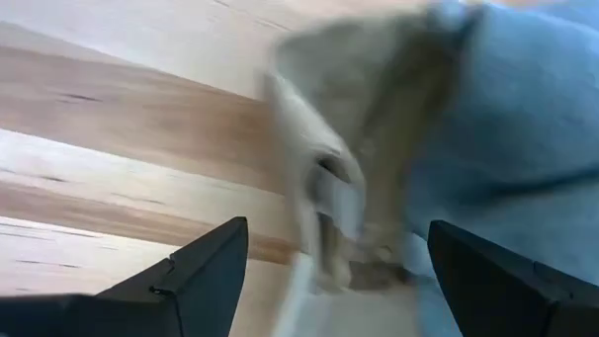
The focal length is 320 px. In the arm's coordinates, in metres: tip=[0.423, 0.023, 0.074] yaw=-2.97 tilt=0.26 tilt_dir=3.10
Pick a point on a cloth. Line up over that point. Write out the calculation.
Cloth: pixel (521, 176)
Where the gripper would land: (305, 167)
Offset right in the picture ≈ 0.068 m
Offset up in the picture ≈ 0.015 m (measured parallel to the ground, though from here the point appears below the landing spot)
Picture right, in the arm's axes = (cos(yaw), sin(yaw)) = (cos(-2.97), sin(-2.97)) = (-0.985, -0.171)
Picture up, in the arm's axes = (-sin(yaw), cos(yaw)) = (0.171, -0.985)
Move = offset right × picture right + offset up × picture up = 0.068 × (-0.985, -0.171) + 0.015 × (0.171, -0.985) = (-0.064, -0.026) m
Goal = tip + move = (0.423, 0.023) + (-0.064, -0.026) = (0.359, -0.003) m
Distance to move = √((-0.064)² + (-0.026)²) = 0.069 m
Already lined up (within 0.02 m)? 0.069 ≥ 0.02, so no
